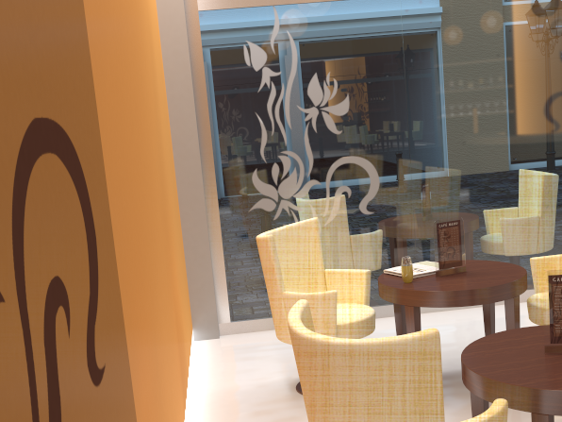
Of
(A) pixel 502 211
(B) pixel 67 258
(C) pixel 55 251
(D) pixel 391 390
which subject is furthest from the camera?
(A) pixel 502 211

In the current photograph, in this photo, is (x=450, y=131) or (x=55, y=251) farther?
(x=450, y=131)

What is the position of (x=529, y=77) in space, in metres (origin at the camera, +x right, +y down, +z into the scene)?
(1.96, -1.05, 6.63)

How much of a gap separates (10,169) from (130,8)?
2752 millimetres

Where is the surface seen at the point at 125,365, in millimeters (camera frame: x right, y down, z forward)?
(-442, 441, 2372)

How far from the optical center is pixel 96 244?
2.08m

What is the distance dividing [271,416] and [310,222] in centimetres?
133

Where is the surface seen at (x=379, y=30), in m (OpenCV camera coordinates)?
(0.76, -1.38, 6.50)

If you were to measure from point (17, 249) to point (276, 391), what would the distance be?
13.3 feet

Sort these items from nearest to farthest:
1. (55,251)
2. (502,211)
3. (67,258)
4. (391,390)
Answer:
(55,251) → (67,258) → (391,390) → (502,211)

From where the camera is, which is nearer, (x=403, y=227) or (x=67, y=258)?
(x=67, y=258)

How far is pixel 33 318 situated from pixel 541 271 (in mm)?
4372

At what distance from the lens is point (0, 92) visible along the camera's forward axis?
4.25 ft

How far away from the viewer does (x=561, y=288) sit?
322 cm

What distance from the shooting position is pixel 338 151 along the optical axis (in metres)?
6.57

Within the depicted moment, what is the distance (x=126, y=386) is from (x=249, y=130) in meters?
4.30

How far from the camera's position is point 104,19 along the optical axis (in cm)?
279

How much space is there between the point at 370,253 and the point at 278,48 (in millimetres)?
1746

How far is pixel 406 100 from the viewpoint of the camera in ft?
21.6

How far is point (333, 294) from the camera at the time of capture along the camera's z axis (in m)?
4.76

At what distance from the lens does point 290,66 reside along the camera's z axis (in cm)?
647

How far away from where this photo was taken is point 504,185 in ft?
22.0
